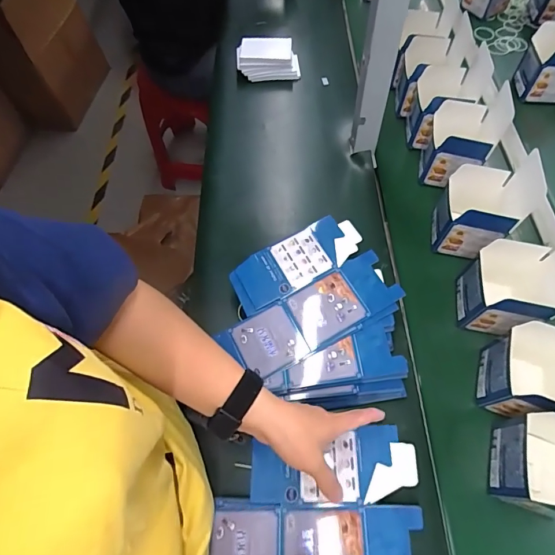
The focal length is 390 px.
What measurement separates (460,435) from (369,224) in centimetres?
32.9

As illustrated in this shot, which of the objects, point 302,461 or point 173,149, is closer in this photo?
point 302,461

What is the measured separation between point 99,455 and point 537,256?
520mm

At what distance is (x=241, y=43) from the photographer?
0.766 m

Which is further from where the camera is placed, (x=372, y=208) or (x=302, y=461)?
(x=372, y=208)

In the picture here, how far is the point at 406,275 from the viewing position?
25.09 inches

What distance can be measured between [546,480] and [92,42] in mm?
1900

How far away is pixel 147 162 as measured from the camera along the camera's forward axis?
1580 millimetres

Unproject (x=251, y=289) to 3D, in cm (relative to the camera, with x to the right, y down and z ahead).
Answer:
(-3.3, 1.1, 54.9)

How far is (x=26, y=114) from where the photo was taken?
1536mm

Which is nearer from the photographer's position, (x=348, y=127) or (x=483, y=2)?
(x=348, y=127)

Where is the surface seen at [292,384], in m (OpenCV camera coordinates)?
(0.020, 0.123, 0.494)

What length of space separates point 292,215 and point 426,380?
0.339m

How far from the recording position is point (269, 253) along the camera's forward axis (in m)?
0.560

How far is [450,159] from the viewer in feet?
1.959

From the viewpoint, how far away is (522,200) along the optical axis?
54.4 cm

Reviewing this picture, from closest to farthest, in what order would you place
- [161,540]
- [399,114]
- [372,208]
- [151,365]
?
[161,540] < [151,365] < [372,208] < [399,114]

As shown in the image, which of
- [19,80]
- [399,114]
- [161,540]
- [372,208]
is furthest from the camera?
[19,80]

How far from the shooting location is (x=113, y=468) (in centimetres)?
23.0

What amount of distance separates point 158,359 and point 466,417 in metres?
0.426

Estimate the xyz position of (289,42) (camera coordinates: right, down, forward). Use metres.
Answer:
(0.026, -0.483, 0.744)

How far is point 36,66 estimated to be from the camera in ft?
4.757

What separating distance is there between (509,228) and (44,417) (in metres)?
0.541
